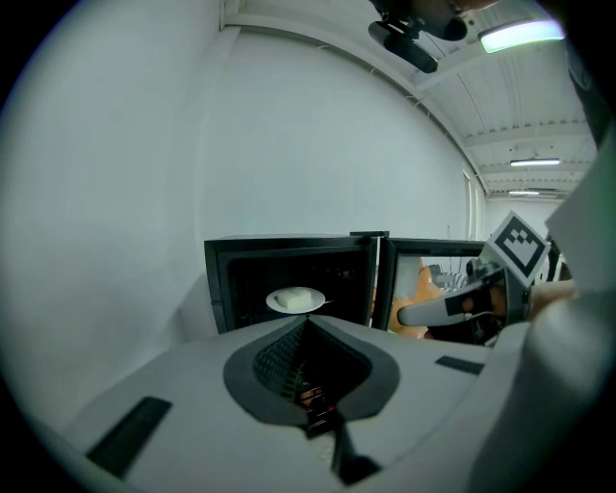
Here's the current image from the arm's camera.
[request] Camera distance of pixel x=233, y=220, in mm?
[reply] 625 mm
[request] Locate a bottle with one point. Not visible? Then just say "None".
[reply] None
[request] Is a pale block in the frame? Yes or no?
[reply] Yes
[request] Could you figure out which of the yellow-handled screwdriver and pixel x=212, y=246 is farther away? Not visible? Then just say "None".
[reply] None
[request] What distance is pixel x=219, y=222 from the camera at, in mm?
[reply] 601 mm
